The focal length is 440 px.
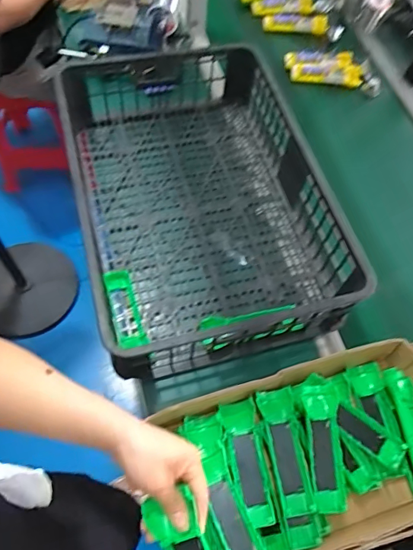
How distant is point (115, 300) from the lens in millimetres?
738

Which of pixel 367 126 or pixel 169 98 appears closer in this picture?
pixel 169 98

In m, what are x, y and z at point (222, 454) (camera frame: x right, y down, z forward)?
(0.022, 0.241, 0.583)

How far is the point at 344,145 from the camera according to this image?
1.144 metres

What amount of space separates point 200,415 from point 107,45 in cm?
83.3

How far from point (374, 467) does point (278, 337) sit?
22.9 cm

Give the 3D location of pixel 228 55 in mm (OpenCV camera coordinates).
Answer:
(45, -455, 902)

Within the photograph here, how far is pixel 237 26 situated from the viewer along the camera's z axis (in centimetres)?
118.2

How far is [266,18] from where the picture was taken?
3.697 ft

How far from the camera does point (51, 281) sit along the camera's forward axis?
1535mm

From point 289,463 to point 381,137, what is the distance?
831mm

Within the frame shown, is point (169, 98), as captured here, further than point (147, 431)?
Yes

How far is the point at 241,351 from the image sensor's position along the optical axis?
0.704 m

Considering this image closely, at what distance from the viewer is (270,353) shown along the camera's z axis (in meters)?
0.716

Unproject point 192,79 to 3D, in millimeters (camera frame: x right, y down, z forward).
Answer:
(-29, -411, 918)

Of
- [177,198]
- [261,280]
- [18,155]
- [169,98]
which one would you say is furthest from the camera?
[18,155]

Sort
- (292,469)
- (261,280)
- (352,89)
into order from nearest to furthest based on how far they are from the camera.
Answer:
(292,469), (261,280), (352,89)

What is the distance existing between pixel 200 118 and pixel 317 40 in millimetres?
426

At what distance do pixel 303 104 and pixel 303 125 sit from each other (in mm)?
58

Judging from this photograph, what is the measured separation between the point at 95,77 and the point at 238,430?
2.396 ft

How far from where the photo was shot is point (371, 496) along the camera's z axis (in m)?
0.622

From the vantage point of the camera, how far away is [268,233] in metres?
0.827

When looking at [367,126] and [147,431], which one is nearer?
[147,431]
